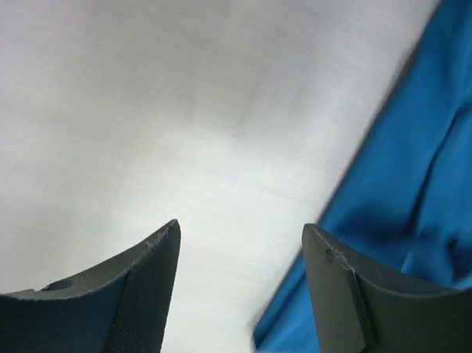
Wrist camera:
### Please report the distance between the fingertips and the blue cloth at [417, 202]. Reply in plain English.
157 millimeters away.

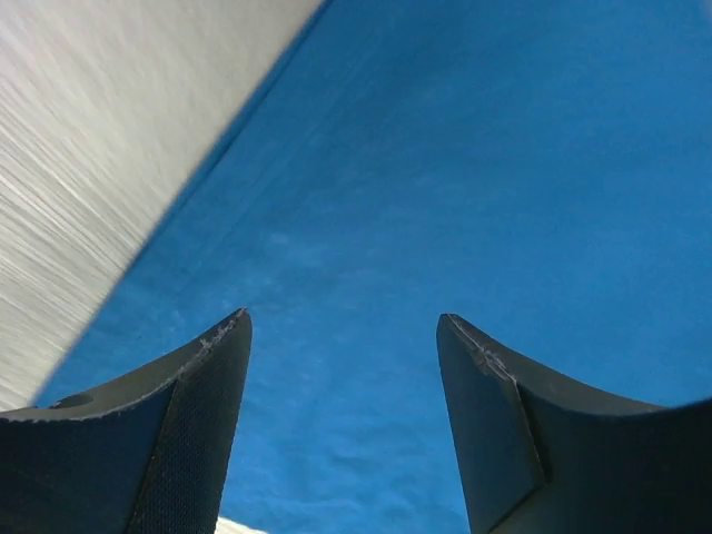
### Please report the distance between the fingertips and the blue cloth at [491, 161]. Reply in plain English.
118 millimeters away.

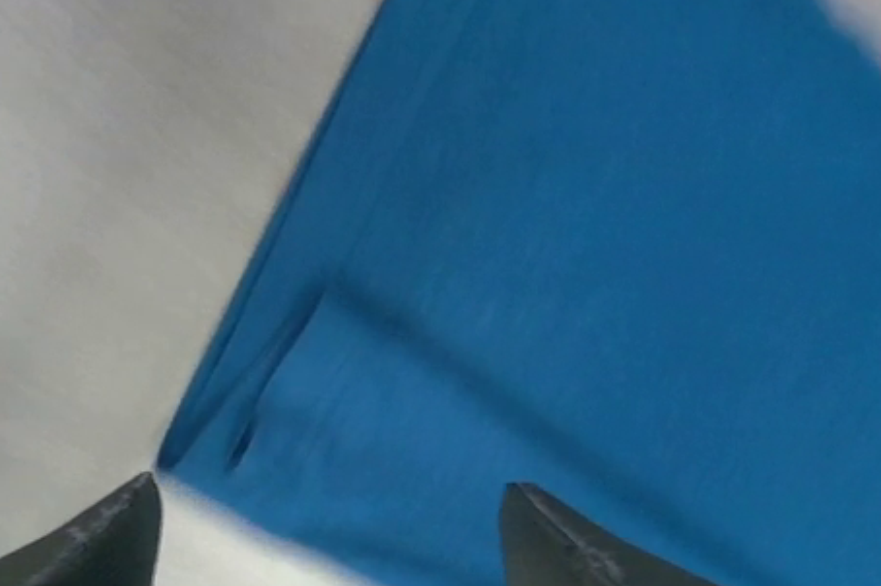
### Please report the distance between the fingertips and the blue cloth at [616, 241]. Reply in plain English.
175 millimeters away.

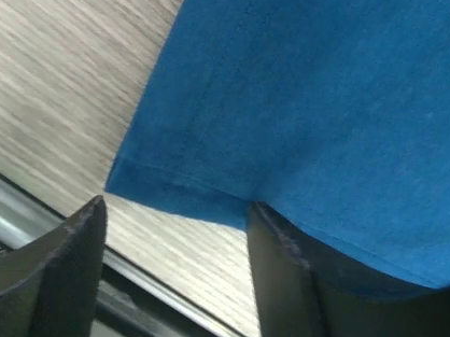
### Please report the distance between the fingertips and the blue cloth at [341, 78]. Reply in plain English.
70 millimeters away.

